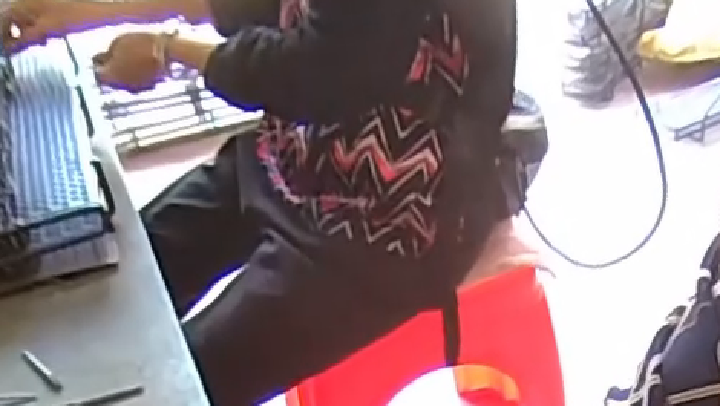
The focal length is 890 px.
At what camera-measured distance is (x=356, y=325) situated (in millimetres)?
974

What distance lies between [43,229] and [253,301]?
206mm

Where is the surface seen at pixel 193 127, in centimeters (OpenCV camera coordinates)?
(-50.5, -22.7, 283.6)

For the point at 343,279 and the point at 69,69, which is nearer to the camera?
the point at 343,279

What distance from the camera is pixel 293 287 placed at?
919 mm

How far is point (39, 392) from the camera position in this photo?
0.719 m

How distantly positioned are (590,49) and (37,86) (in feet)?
6.770

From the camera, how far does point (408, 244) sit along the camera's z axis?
0.920 meters

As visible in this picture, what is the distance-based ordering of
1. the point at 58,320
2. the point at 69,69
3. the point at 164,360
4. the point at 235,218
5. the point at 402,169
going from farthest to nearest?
the point at 69,69 > the point at 235,218 > the point at 402,169 > the point at 58,320 > the point at 164,360

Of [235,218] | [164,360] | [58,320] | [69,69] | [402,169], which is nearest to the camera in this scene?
[164,360]

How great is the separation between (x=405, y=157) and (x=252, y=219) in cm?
27.7

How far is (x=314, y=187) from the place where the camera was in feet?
3.231

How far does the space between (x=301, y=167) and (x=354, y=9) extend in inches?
7.05

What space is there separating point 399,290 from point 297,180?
0.171m

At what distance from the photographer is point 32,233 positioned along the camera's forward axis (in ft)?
2.795

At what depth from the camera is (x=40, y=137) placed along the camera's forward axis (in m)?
0.998

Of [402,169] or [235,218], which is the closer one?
[402,169]

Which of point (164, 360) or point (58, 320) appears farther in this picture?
point (58, 320)

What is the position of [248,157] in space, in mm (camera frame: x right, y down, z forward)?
(-135, -55, 1127)

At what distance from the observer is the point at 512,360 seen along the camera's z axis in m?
1.084

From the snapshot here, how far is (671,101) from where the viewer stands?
97.89 inches

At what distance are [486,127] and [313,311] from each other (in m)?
0.274

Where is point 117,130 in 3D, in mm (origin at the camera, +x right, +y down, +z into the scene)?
(-714, -209, 2759)
